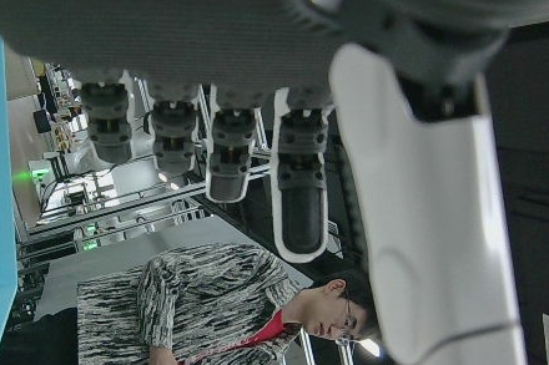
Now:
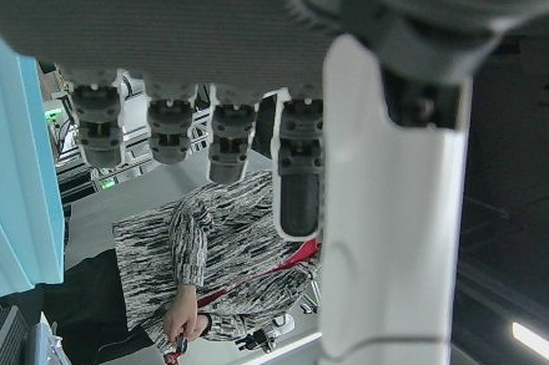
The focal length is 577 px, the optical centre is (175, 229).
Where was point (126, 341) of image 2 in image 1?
out of view
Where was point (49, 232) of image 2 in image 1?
out of view
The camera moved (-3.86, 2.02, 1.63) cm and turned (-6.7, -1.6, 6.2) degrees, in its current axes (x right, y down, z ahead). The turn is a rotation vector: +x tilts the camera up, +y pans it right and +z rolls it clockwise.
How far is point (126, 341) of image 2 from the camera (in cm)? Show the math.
Same point in image 1: out of view, so can't triangulate
Depth ≈ 163.1 cm
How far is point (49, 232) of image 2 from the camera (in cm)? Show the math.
Same point in image 1: out of view, so can't triangulate
Depth ≈ 53.1 cm
